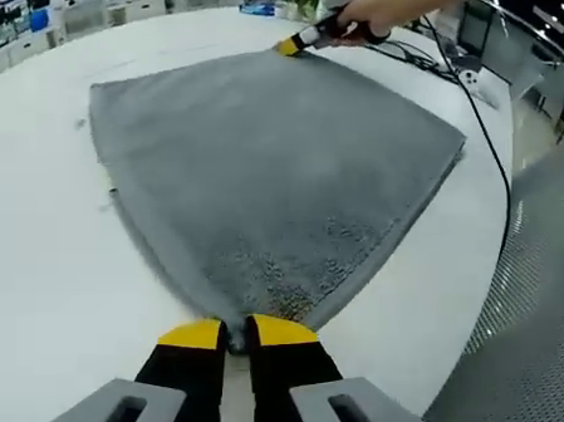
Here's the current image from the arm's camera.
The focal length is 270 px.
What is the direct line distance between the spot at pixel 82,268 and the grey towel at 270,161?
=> It comes to 15.8 centimeters.
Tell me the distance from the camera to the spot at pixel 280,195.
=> Roughly 18.5 centimeters from the viewpoint.
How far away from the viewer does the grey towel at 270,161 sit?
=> About 20.7 centimeters from the camera.
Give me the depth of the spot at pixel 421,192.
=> Roughly 20.9 centimeters.
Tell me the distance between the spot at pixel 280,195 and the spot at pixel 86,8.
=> Estimated: 284.1 centimeters.
